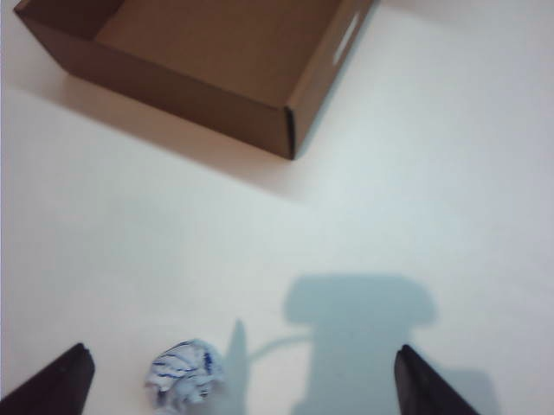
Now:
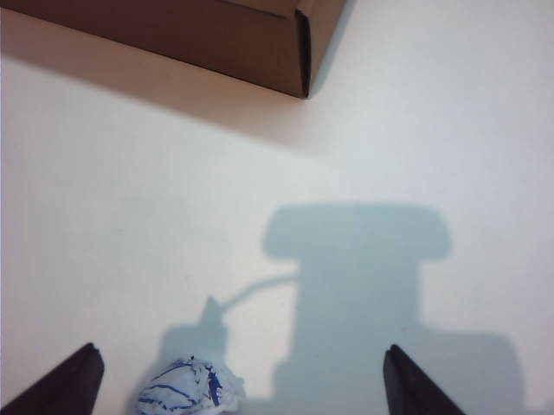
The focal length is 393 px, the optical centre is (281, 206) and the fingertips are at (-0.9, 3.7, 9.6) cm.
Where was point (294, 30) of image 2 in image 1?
[283, 117]
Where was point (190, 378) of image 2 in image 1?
[192, 352]
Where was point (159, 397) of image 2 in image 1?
[169, 362]
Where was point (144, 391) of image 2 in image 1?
[157, 358]
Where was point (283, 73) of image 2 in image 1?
[275, 141]
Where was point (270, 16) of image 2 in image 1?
[263, 107]
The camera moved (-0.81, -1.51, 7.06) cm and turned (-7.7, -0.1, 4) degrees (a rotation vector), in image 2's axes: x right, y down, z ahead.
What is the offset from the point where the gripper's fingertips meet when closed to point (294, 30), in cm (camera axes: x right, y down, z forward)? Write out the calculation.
Same point in image 1: (283, 117)
Lens distortion: small
Corrected for the turn = (283, 117) rotated by (7.7, 0.1, -4) degrees = (275, 59)
Shift in y = 59 - 30 = 29 px
Pixels from centre = 59 - 206 = -147 px
Depth = (focal length × move down - pixels from centre × move ahead) / shift = (393 × (-1.51) - (-147) × 7.06) / 29 = (-593.43 - (-1037.82)) / 29 = 444.39 / 29 = 15.3 cm
Right of the camera = (x - centre x) × depth / focal length = (294 - 281) × 15.3 / 393 = 0.5 cm
Down from the camera = (y - centre y) × depth / focal length = (30 - 206) × 15.3 / 393 = -6.9 cm
Offset = (right, down, depth) - fingertips = (0.5, -6.9, 15.3) - (-0.9, 3.7, 9.6) = (1.4, -10.6, 5.7) cm
Between the fingers? no
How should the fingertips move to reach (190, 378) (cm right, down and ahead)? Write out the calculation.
Same point in image 1: (192, 352)
Lens distortion: small
Corrected for the turn = (192, 352) rotated by (7.7, 0.1, -4) degrees = (204, 300)
Shift in y = 300 - 378 = -78 px
Pixels from centre = 300 - 206 = 94 px
Depth = (focal length × move down - pixels from centre × move ahead) / shift = (393 × (-1.51) - 94 × 7.06) / (-78) = (-593.43 - 663.64) / (-78) = -1257.07 / (-78) = 16.1 cm
Right of the camera = (x - centre x) × depth / focal length = (190 - 281) × 16.1 / 393 = -3.7 cm
Down from the camera = (y - centre y) × depth / focal length = (378 - 206) × 16.1 / 393 = 7.0 cm
Offset = (right, down, depth) - fingertips = (-3.7, 7.0, 16.1) - (-0.9, 3.7, 9.6) = (-2.8, 3.3, 6.5) cm
Between the fingers? no
